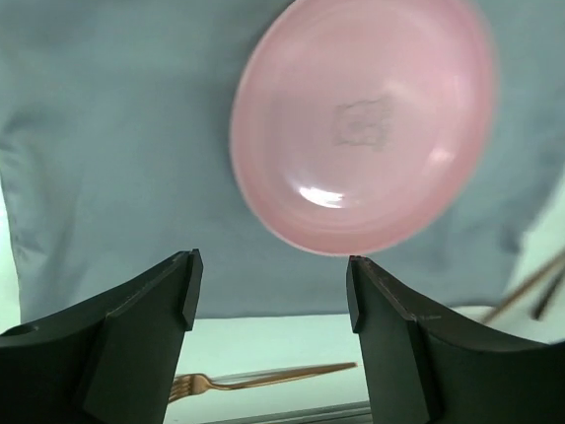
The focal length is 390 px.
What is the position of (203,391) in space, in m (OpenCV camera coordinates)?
(-0.076, 0.173, 0.368)

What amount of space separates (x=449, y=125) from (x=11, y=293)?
0.35 metres

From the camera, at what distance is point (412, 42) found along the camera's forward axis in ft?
0.90

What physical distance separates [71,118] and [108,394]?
0.21m

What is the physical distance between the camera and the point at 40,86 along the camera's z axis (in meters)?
0.23

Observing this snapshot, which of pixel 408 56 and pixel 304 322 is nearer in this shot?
pixel 408 56

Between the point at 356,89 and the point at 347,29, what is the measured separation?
0.134 ft

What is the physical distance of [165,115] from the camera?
25.3 cm

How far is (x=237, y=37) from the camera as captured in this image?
24.5 cm

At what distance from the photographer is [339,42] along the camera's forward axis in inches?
10.30

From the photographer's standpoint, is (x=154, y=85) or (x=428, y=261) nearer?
(x=154, y=85)

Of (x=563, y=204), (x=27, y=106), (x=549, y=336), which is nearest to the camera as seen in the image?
(x=27, y=106)

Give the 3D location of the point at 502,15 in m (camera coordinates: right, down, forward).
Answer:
(0.166, -0.148, 0.290)

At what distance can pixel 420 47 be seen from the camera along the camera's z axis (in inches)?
10.95

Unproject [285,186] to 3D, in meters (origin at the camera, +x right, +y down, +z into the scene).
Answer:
(0.002, -0.019, 0.296)

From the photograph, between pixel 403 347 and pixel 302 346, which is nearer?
pixel 403 347

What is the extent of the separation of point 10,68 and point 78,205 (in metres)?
0.09

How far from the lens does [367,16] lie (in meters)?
0.26

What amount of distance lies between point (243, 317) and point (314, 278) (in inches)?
2.79

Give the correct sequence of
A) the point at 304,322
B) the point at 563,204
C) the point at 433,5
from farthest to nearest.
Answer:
the point at 563,204, the point at 304,322, the point at 433,5

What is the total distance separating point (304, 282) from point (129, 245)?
0.15 m

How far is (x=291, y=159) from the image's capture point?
0.29m

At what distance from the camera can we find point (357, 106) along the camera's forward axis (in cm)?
28.6
